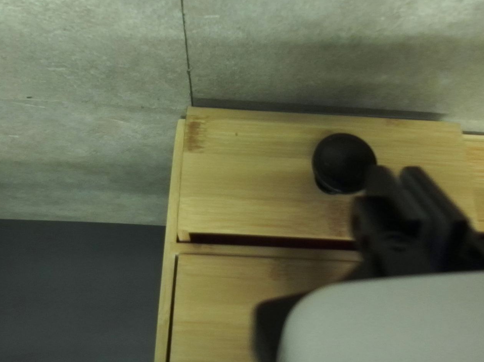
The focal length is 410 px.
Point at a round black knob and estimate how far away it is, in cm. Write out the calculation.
Location: (344, 162)
Edges: (311, 163), (376, 163)
Size in the image = 376 - 311 = 65 px
Real size ~ 3.1 cm
Distance = focal length * real size / size in the image = 410 * 3.1 / 65 = 19.6 cm
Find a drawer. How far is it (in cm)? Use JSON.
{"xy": [249, 179], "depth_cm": 21.9}
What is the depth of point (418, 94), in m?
0.222
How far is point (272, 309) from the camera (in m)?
0.103
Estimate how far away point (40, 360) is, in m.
0.504
